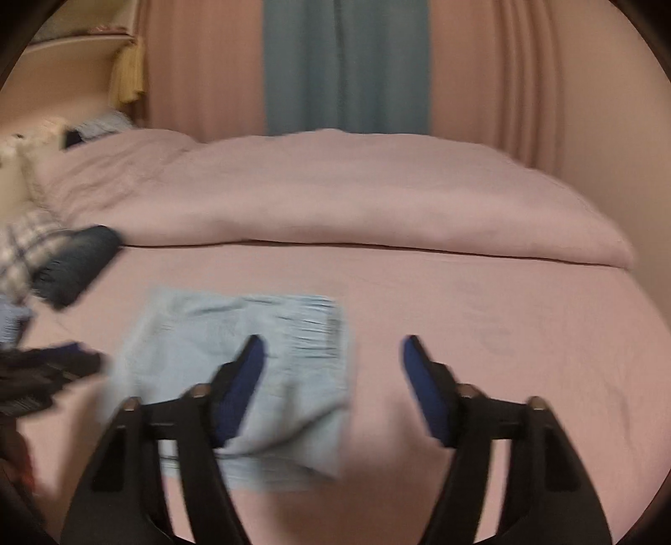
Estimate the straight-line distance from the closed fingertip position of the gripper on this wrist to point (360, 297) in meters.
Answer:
0.197

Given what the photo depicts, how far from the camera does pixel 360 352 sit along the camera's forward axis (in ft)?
0.826

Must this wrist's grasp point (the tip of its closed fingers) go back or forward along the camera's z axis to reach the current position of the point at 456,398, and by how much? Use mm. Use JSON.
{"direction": "back", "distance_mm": 55}

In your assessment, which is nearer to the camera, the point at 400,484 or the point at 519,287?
the point at 400,484

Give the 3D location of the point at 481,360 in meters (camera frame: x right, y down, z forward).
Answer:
(0.156, 0.096, 0.234)

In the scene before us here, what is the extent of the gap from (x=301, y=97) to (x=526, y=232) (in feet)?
3.317

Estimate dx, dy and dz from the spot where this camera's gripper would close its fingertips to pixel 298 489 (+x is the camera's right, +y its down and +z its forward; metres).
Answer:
(-0.029, 0.127, 0.011)

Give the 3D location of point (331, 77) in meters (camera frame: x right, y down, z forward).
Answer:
(-0.022, -0.796, 0.836)

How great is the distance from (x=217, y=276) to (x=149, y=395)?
0.223 meters

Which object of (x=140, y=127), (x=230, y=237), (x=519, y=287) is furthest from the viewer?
(x=140, y=127)

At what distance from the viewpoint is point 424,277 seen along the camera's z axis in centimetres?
35.3

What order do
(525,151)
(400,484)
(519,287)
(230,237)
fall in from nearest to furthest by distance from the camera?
1. (400,484)
2. (519,287)
3. (230,237)
4. (525,151)

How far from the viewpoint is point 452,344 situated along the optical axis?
256 mm

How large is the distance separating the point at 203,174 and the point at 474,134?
1014mm

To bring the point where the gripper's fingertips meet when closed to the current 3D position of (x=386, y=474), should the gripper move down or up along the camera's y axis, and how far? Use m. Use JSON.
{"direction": "down", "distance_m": 0.121}

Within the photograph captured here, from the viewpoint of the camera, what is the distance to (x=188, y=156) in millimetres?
859

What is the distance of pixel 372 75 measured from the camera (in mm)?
821

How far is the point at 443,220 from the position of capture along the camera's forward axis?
1.216 feet

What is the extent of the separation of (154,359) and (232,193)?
321 mm

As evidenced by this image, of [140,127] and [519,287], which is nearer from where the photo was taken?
[519,287]

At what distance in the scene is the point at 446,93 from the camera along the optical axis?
2.461 feet

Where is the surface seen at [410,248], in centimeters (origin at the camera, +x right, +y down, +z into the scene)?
(11.9, -3.7, 40.3)

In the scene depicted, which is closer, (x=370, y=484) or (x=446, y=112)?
(x=370, y=484)

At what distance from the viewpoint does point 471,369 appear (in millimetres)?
225

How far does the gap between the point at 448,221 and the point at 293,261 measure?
0.250 m

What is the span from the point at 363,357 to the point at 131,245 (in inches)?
22.36

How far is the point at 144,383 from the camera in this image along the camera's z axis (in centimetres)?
18.6
